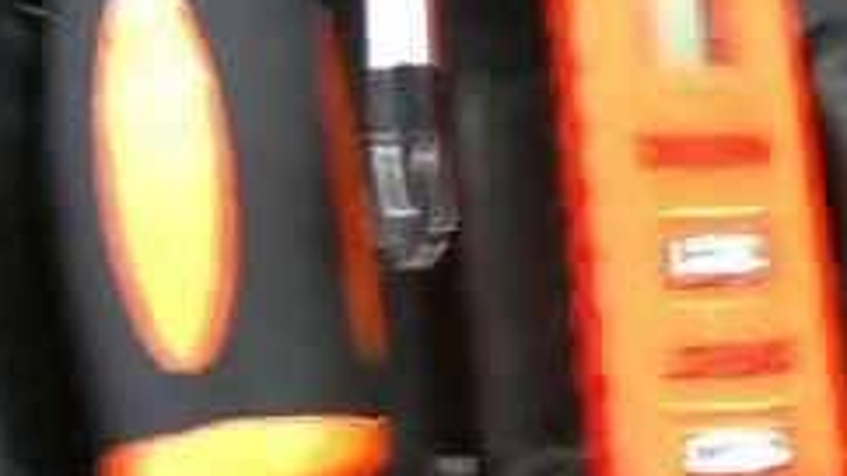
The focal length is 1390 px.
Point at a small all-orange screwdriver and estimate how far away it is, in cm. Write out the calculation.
Position in the image: (680, 117)
Edge pixels: (557, 95), (808, 67)
Size in pixels = sqrt((808 - 557)^2 + (95 - 67)^2) = 253 px
Physical size ≈ 1.8 cm
Depth = focal length * physical size / size in pixels = 1390 * 1.8 / 253 = 9.9 cm
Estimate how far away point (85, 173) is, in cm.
10.2
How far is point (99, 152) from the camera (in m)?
0.10
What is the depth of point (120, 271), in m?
0.10
